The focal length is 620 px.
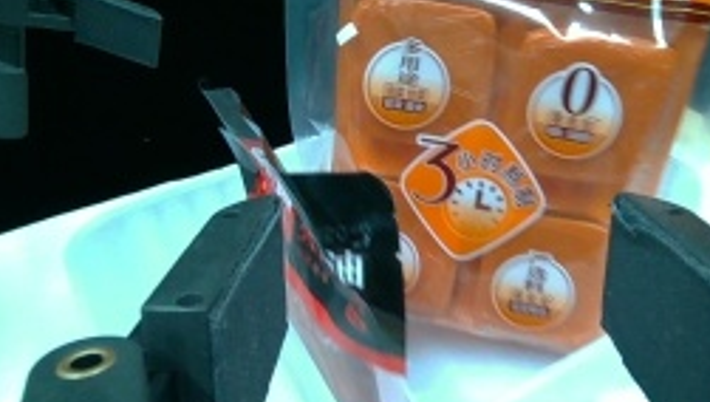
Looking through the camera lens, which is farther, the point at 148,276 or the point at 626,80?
the point at 148,276

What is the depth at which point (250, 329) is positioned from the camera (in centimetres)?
8.0

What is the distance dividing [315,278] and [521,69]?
117mm

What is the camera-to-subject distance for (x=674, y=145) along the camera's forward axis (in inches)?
9.40

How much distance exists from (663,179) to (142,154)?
43.36 inches

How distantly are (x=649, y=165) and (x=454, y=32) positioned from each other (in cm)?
9.5

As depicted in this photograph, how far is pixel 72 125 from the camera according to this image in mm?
1103

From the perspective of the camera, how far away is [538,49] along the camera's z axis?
233 millimetres

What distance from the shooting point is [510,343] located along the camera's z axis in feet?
0.981

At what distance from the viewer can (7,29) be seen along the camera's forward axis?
10.57 inches

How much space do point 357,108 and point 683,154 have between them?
0.443 feet

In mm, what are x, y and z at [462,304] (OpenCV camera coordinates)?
(49, 46, 274)

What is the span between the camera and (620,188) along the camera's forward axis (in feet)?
0.797

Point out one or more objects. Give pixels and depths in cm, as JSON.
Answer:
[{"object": "black-red pouch", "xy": [326, 267], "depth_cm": 18.3}]

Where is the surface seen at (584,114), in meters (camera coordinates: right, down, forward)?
(0.090, -0.034, 0.235)

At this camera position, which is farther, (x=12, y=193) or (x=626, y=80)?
(x=12, y=193)

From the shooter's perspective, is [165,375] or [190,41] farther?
[190,41]

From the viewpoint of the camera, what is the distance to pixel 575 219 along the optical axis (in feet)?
0.827
